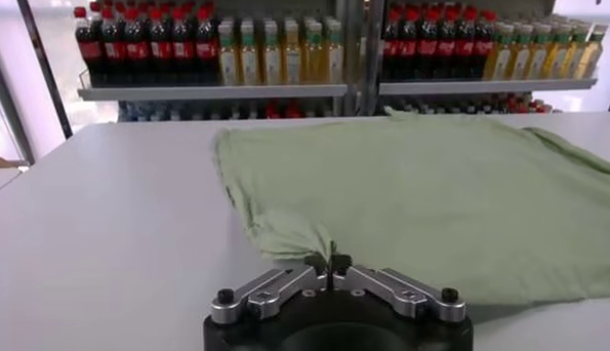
Say the depth of the spot at [571, 51]. About 122.1cm.
How much extra depth does the spot at [353, 85] have over the spot at [188, 335]? About 87.1cm.
How far into the scene is the spot at [531, 282], counting from the camera? About 31.9cm.
Find the distance between the spot at [135, 69] and the camera. About 109.8cm.
Length of the straight line joining the spot at [353, 85] and the spot at [135, 69]? About 71.8cm.
Looking at this photo, what's the depth of the spot at [199, 151]? About 55.9cm.
Range to the spot at [122, 52]? About 106.1cm.
How far is the spot at [571, 51] from the spot at [199, 151]? About 140.0cm.
